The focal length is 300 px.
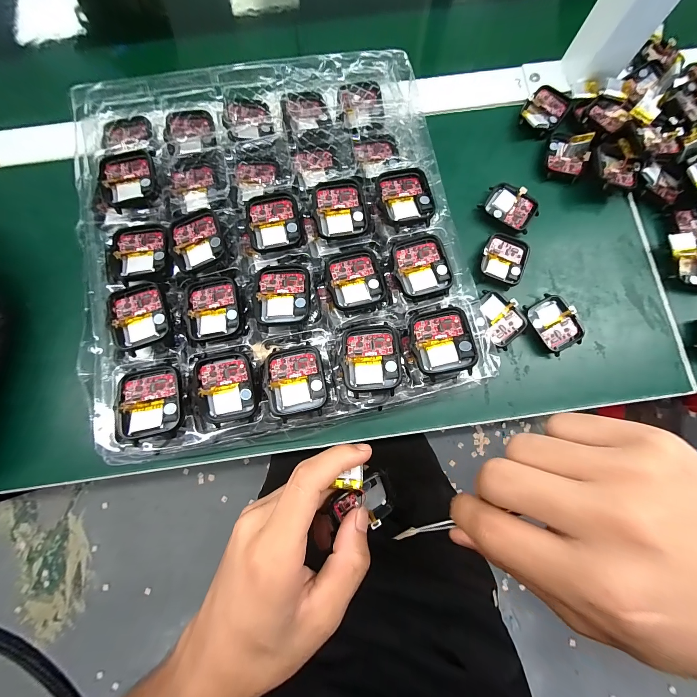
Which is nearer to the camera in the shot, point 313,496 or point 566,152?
point 313,496

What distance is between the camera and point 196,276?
209 mm

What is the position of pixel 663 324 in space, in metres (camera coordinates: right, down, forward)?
(0.272, -0.021, 0.256)

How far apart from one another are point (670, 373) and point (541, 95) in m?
0.280

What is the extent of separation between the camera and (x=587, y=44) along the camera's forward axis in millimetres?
270

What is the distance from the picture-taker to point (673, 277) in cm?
25.6

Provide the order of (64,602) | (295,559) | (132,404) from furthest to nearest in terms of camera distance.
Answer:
(64,602)
(132,404)
(295,559)

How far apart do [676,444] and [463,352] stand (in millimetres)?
97

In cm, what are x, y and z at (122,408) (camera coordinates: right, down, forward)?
(-14.1, 3.8, 18.6)

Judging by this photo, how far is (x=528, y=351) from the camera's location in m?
0.254

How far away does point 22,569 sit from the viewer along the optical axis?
0.852 meters

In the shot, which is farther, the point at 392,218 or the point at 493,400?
the point at 493,400

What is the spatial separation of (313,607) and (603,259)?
0.346 meters

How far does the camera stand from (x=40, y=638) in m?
0.800

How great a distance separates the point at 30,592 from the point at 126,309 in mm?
1203

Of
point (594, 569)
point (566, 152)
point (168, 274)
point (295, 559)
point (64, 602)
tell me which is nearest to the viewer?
point (594, 569)

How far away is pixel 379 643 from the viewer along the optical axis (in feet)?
0.972

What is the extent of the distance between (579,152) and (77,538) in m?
1.371

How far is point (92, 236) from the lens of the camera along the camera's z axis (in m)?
0.215

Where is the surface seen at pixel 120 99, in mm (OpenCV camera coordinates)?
(-180, -197, 235)

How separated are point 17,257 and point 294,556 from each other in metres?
0.335

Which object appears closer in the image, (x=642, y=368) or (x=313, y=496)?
(x=313, y=496)

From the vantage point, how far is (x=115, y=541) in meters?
0.868
